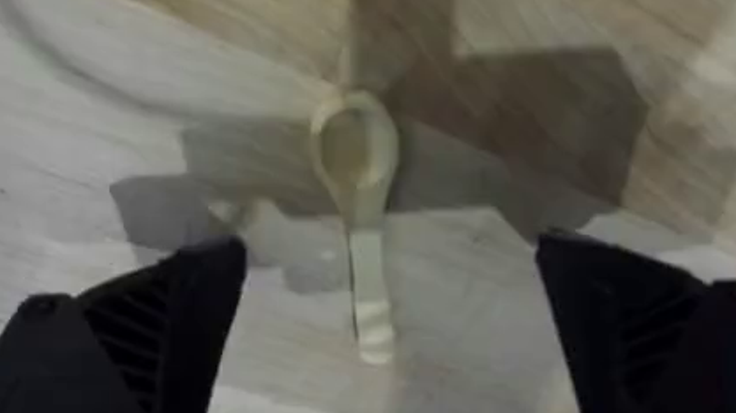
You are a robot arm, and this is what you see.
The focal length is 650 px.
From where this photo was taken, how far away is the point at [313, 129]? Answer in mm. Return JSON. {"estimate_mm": 180}
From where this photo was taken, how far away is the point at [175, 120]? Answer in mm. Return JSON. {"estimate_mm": 179}
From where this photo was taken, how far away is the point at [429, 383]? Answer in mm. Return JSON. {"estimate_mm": 262}
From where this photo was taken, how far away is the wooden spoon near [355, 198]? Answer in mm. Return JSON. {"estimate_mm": 197}
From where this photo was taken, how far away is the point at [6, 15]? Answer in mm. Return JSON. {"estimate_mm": 158}
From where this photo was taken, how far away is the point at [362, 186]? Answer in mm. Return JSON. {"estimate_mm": 193}
